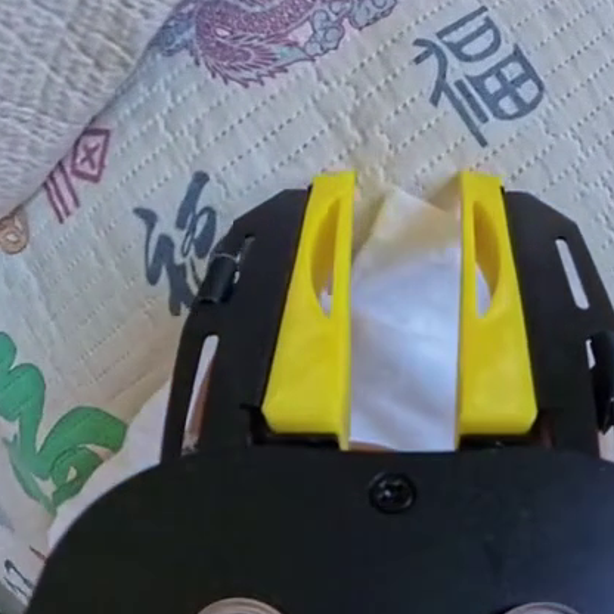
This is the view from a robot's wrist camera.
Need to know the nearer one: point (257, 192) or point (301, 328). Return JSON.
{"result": "point (301, 328)"}
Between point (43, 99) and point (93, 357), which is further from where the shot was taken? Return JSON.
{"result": "point (93, 357)"}
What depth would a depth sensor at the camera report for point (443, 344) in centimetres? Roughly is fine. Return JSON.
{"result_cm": 18}
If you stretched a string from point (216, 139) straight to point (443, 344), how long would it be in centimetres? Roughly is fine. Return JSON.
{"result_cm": 14}
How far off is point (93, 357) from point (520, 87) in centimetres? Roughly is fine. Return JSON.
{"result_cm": 26}
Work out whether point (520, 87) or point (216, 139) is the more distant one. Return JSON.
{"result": "point (216, 139)"}
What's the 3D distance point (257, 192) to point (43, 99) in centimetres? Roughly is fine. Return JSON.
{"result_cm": 12}
